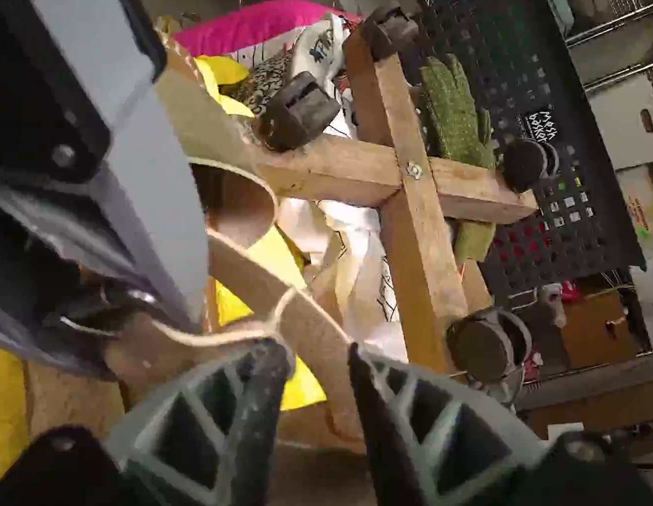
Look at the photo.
In the real scene, pixel (x=383, y=43) and pixel (x=157, y=373) are separated by 39 cm, point to point.
Pixel (x=14, y=343) is at a depth of 9 cm.
Ranking pixel (x=625, y=278) and pixel (x=383, y=43) by depth, the farther comes out as pixel (x=625, y=278).
A string stretched from pixel (x=14, y=343) to pixel (x=625, y=278) would measure 238 cm.
The camera sees pixel (x=157, y=194) at a depth of 8 cm.
From the lens, pixel (x=491, y=43) is about 67 cm away.
The distance between the camera and pixel (x=157, y=373) comes out to 9 cm.
